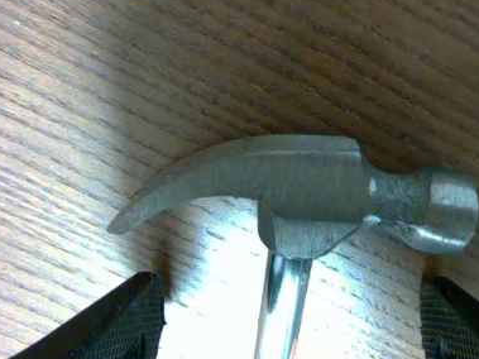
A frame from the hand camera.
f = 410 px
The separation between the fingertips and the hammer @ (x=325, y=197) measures 3.5 cm.
